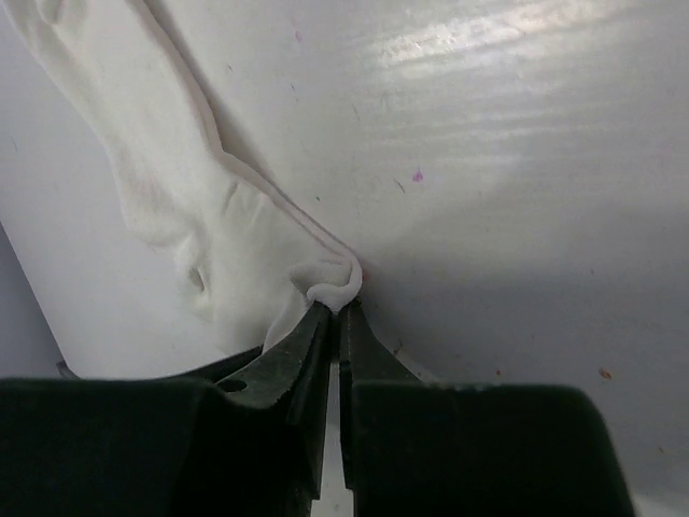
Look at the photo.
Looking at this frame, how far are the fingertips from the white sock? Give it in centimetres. 5.1 cm
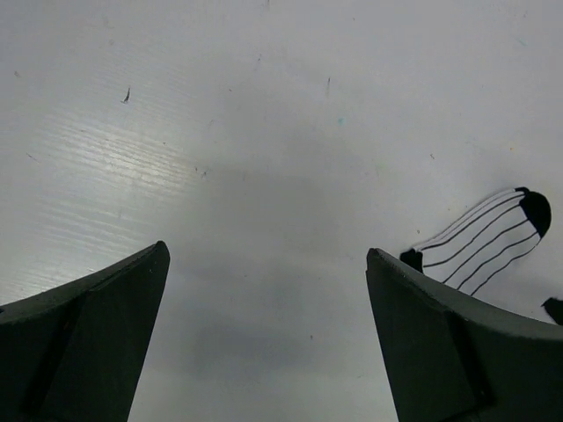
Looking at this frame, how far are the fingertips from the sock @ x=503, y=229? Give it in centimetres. 32.4 cm
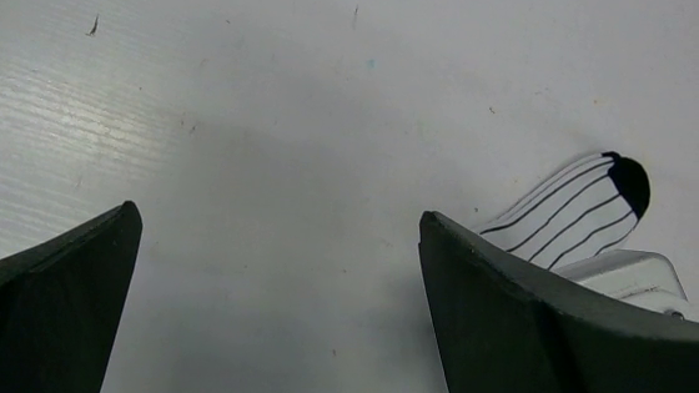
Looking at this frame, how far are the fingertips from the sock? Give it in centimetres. 33.1 cm
